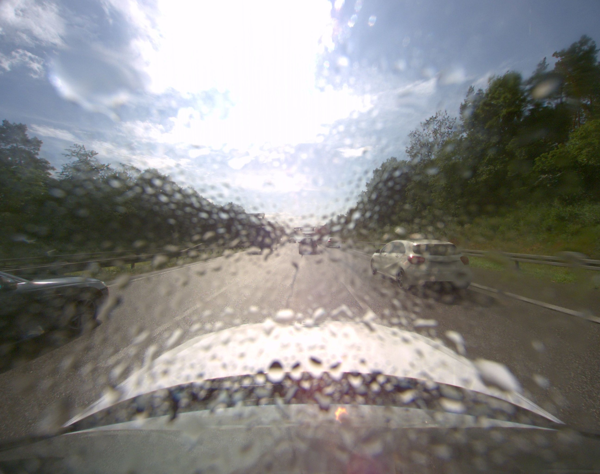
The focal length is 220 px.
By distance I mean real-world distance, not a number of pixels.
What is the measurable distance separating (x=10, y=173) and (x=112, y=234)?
51.4 ft

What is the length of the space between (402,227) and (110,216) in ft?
142

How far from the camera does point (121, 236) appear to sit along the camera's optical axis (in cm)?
4141

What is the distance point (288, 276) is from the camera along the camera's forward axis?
863 centimetres

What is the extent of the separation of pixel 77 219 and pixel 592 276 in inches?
2187

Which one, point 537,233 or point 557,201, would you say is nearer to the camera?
point 537,233

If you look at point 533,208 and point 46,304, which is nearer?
point 46,304

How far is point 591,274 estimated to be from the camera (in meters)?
8.42

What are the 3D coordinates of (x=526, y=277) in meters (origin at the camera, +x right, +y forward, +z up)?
(8.31, 8.38, -1.53)

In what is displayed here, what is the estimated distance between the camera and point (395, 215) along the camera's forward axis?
4059 centimetres

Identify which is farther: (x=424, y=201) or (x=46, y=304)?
(x=424, y=201)

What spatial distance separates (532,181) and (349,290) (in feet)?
59.6

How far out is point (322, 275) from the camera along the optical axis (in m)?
8.81

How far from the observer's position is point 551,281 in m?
7.48

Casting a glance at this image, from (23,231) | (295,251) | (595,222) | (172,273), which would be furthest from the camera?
(23,231)

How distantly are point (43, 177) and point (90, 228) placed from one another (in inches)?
339

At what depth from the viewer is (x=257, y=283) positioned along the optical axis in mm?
7502

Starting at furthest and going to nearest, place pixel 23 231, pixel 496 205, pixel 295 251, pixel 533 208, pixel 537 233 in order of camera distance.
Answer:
pixel 23 231
pixel 295 251
pixel 496 205
pixel 533 208
pixel 537 233

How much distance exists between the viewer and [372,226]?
187 feet

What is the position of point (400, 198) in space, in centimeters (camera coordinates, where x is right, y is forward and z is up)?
(1676, 3915, 634)

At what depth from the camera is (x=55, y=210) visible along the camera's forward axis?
33651 millimetres

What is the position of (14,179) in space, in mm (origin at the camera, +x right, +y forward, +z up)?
(-44031, 34099, 8426)

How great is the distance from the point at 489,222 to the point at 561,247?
7178 millimetres
